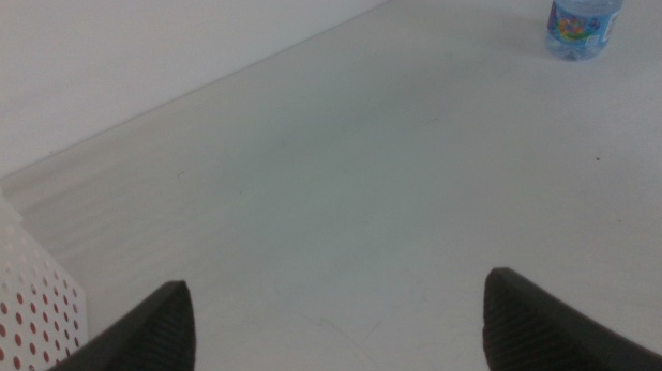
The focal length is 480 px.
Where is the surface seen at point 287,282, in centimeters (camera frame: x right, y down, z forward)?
(-3.8, 8.5, 42.5)

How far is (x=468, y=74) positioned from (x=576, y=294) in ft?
0.905

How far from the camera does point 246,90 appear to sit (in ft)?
1.946

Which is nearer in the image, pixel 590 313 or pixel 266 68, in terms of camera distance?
pixel 590 313

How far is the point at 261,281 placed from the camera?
16.92 inches

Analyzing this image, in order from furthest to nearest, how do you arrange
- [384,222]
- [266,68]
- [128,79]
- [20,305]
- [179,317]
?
[266,68], [128,79], [384,222], [20,305], [179,317]

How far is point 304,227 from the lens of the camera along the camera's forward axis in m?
0.459

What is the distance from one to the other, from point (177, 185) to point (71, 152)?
0.157 m

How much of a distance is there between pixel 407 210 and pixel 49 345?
0.306 m

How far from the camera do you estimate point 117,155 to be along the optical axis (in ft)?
1.834

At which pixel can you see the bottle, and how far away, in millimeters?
(584, 15), 484 millimeters

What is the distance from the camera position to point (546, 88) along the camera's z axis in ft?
1.706

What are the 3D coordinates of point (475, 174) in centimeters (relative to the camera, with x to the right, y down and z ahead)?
(13.7, -1.0, 46.5)

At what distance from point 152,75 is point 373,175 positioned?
28.4cm

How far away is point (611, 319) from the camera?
0.363 metres

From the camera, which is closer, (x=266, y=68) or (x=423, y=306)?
(x=423, y=306)

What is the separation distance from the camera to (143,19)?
20.06 inches

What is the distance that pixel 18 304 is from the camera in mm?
327
